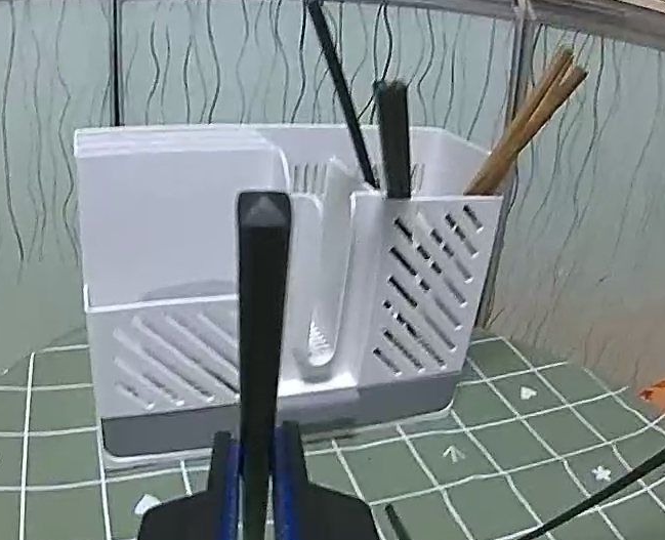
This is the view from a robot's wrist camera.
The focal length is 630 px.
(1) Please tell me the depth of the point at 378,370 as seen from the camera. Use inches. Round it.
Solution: Looks like 15 in.
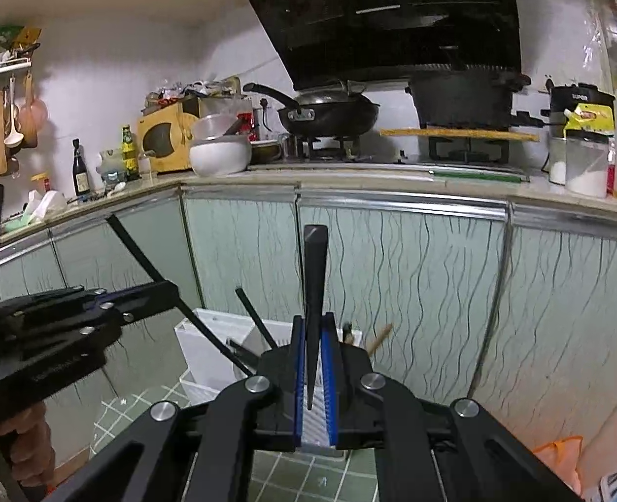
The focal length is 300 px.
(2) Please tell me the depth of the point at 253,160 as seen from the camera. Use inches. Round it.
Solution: Looks like 36 in.
